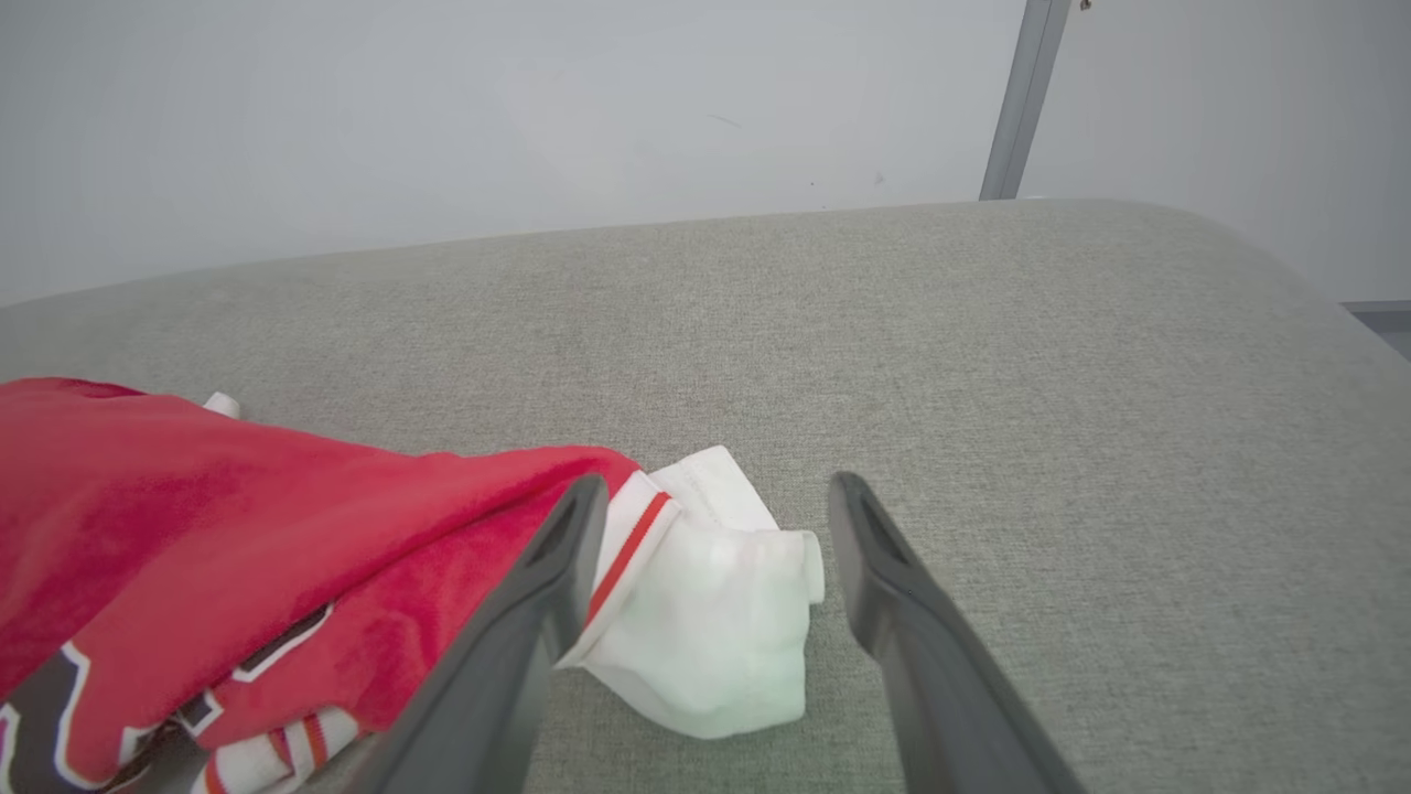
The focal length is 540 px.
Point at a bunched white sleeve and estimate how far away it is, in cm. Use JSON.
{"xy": [718, 630], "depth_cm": 15.0}
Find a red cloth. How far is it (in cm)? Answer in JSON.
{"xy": [386, 630], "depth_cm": 13.3}
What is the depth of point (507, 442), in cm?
23.4
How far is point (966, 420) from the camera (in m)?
0.225
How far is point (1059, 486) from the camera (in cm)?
20.0
